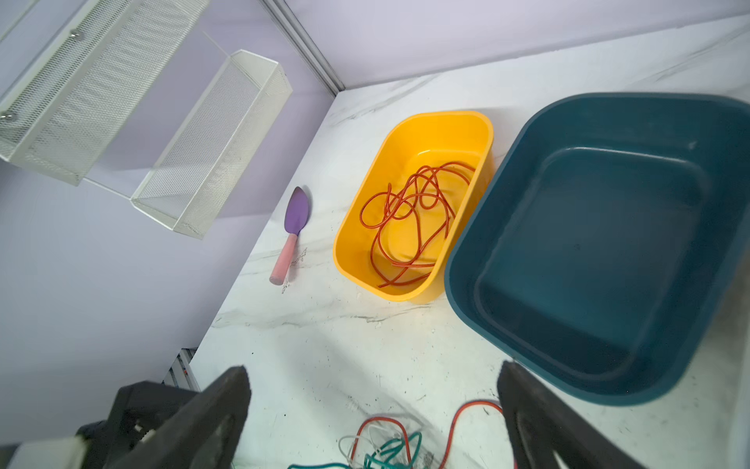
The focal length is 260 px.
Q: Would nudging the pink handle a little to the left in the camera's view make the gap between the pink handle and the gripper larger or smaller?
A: Larger.
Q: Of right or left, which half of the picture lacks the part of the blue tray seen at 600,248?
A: Left.
